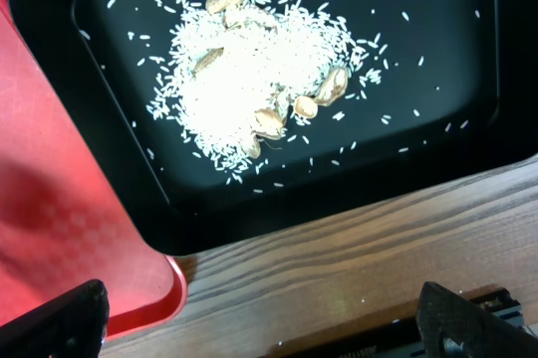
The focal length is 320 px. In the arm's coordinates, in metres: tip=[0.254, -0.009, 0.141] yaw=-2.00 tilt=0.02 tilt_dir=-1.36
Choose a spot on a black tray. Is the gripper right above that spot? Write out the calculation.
Black tray: pixel (496, 55)
Where the gripper would land: (260, 145)
Gap right in the picture ≈ 0.149 m
Gap up in the picture ≈ 0.062 m
Picture right, in the arm's axes = (cos(yaw), sin(yaw)) = (cos(-2.00), sin(-2.00)) = (-0.416, -0.909)
Picture up, in the arm's axes = (-sin(yaw), cos(yaw)) = (0.909, -0.416)
Move = gap right · picture right + gap up · picture up = 0.149 · (-0.416, -0.909) + 0.062 · (0.909, -0.416) = (-0.006, -0.161) m
Goal = tip + move = (0.254, -0.009) + (-0.006, -0.161) = (0.248, -0.170) m
Distance to move = √((-0.006)² + (-0.161)²) = 0.161 m
Lined up (within 0.02 m)? 0.161 ≥ 0.02, so no
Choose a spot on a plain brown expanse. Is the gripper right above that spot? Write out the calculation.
Plain brown expanse: pixel (480, 233)
Where the gripper would land: (260, 145)
Gap right in the picture ≈ 0.182 m
Gap up in the picture ≈ -0.076 m
Picture right, in the arm's axes = (cos(yaw), sin(yaw)) = (cos(-2.00), sin(-2.00)) = (-0.416, -0.909)
Picture up, in the arm's axes = (-sin(yaw), cos(yaw)) = (0.909, -0.416)
Move = gap right · picture right + gap up · picture up = 0.182 · (-0.416, -0.909) + (-0.076) · (0.909, -0.416) = (-0.145, -0.134) m
Goal = tip + move = (0.254, -0.009) + (-0.145, -0.134) = (0.109, -0.143) m
Distance to move = √((-0.145)² + (-0.134)²) = 0.197 m
Lined up (within 0.02 m)? 0.197 ≥ 0.02, so no
